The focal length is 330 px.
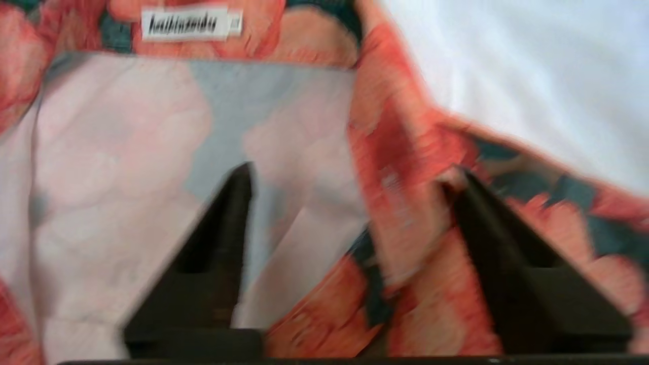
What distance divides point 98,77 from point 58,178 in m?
0.062

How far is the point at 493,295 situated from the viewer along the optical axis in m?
0.084

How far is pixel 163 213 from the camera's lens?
0.149 meters

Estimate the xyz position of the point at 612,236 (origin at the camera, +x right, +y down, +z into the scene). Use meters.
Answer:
(0.117, 0.022, 0.133)

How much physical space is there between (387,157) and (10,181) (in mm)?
177

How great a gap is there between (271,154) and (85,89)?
114mm

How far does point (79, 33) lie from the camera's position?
18.0 cm

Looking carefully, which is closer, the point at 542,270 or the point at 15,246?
the point at 542,270

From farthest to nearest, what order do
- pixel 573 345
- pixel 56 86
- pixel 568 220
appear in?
1. pixel 56 86
2. pixel 568 220
3. pixel 573 345

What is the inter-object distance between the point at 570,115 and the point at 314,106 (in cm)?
13.5

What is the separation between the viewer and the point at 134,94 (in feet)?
0.578

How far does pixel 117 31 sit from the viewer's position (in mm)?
183

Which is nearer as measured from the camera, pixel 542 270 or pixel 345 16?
pixel 542 270

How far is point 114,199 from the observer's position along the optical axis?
0.151m

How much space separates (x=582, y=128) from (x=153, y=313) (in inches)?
8.06

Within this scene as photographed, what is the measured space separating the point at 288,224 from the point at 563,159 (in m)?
0.139

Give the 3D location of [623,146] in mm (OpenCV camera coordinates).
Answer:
(150, -19, 164)

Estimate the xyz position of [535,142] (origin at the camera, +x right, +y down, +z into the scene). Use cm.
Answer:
(10.6, -2.1, 16.4)

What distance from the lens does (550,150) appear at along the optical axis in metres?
0.163

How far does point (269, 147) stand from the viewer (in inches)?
6.23

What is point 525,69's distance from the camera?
0.184 m

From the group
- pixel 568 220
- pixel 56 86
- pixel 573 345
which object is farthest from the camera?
pixel 56 86
